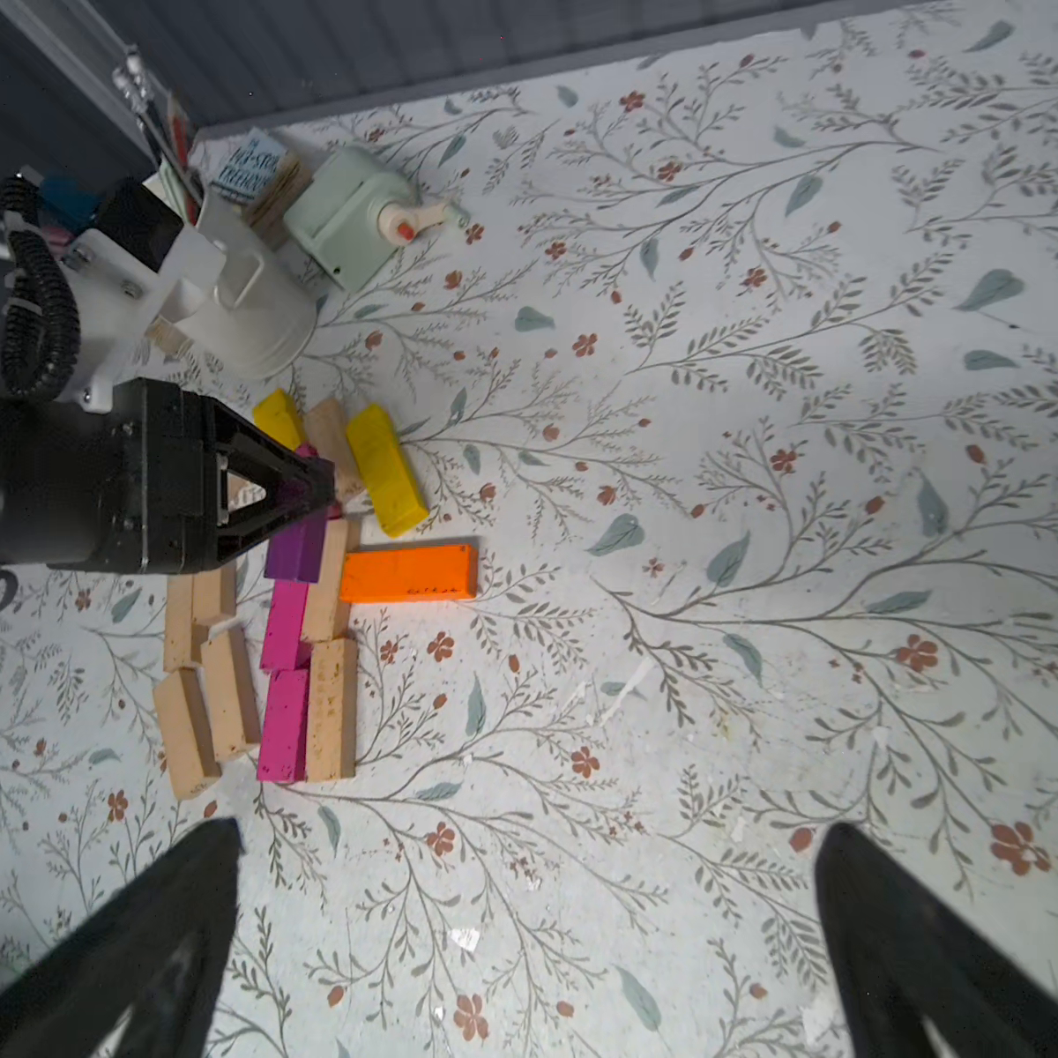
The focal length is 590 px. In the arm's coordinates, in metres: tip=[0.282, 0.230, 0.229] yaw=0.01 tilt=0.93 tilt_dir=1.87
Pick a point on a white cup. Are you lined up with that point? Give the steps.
White cup: at (250, 310)
Going straight down, the gripper lands at: (694, 823)
Gap right in the picture ≈ -0.275 m
Gap up in the picture ≈ 0.308 m
Picture right, in the arm's axes = (cos(yaw), sin(yaw)) = (cos(0.01), sin(0.01)) = (1.000, 0.010)
Picture up, in the arm's axes = (-sin(yaw), cos(yaw)) = (-0.010, 1.000)
Move = gap right × picture right + gap up × picture up = -0.275 × (1.000, 0.010) + 0.308 × (-0.010, 1.000) = (-0.278, 0.305) m
Goal = tip + move = (0.282, 0.230) + (-0.278, 0.305) = (0.004, 0.535) m
Length of the move = √((-0.278)² + 0.305²) = 0.413 m
Lined up (within 0.02 m)? 0.413 ≥ 0.02, so no
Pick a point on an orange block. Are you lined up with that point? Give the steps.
Orange block: at (409, 575)
Going straight down, the gripper lands at: (694, 823)
Gap right in the picture ≈ -0.156 m
Gap up in the picture ≈ 0.125 m
Picture right, in the arm's axes = (cos(yaw), sin(yaw)) = (cos(0.01), sin(0.01)) = (1.000, 0.010)
Picture up, in the arm's axes = (-sin(yaw), cos(yaw)) = (-0.010, 1.000)
Move = gap right × picture right + gap up × picture up = -0.156 × (1.000, 0.010) + 0.125 × (-0.010, 1.000) = (-0.157, 0.123) m
Goal = tip + move = (0.282, 0.230) + (-0.157, 0.123) = (0.125, 0.353) m
Length of the move = √((-0.157)² + 0.123²) = 0.199 m
Lined up (within 0.02 m)? 0.199 ≥ 0.02, so no
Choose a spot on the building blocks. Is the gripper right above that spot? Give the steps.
Building blocks: at (286, 632)
Going straight down, the gripper lands at: (694, 823)
Gap right in the picture ≈ -0.244 m
Gap up in the picture ≈ 0.098 m
Picture right, in the arm's axes = (cos(yaw), sin(yaw)) = (cos(0.01), sin(0.01)) = (1.000, 0.010)
Picture up, in the arm's axes = (-sin(yaw), cos(yaw)) = (-0.010, 1.000)
Move = gap right × picture right + gap up × picture up = -0.244 × (1.000, 0.010) + 0.098 × (-0.010, 1.000) = (-0.245, 0.096) m
Goal = tip + move = (0.282, 0.230) + (-0.245, 0.096) = (0.037, 0.326) m
Length of the move = √((-0.245)² + 0.096²) = 0.263 m
Lined up (within 0.02 m)? 0.263 ≥ 0.02, so no
